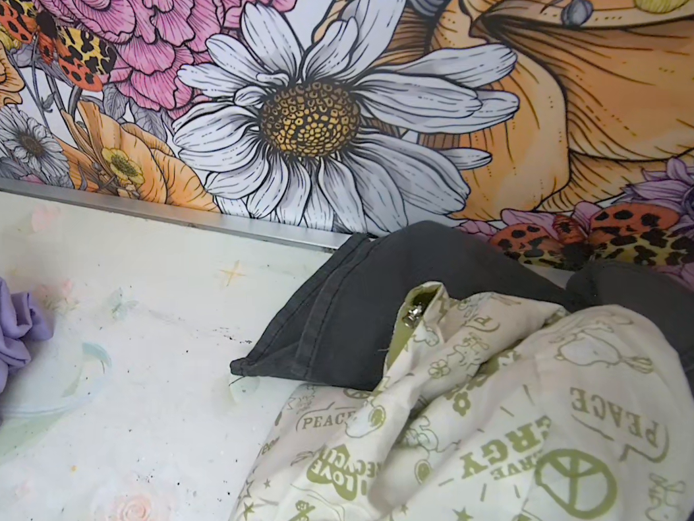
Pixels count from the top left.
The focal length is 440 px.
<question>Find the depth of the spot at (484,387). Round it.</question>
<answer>Approximately 26 centimetres.</answer>
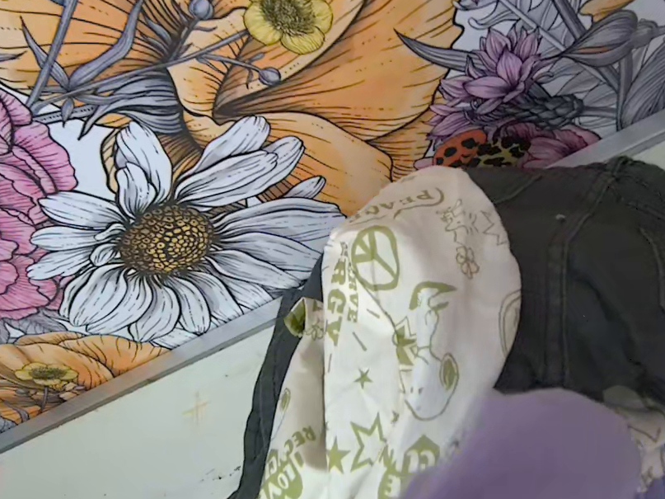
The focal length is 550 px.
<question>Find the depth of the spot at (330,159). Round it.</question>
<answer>Approximately 48 centimetres.</answer>
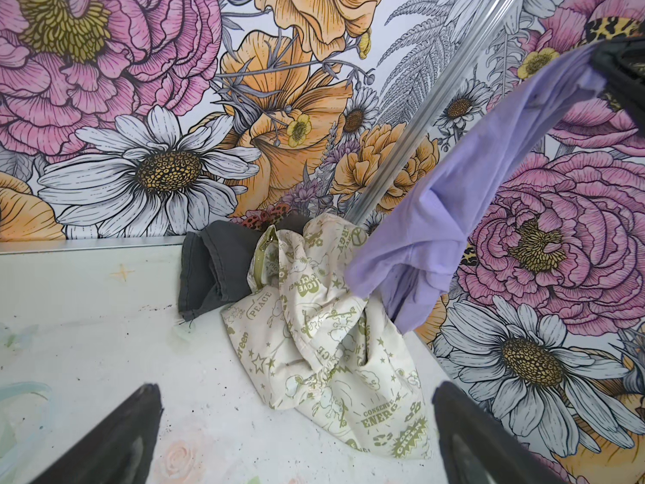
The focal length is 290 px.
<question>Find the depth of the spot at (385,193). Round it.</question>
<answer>Approximately 86 centimetres.</answer>
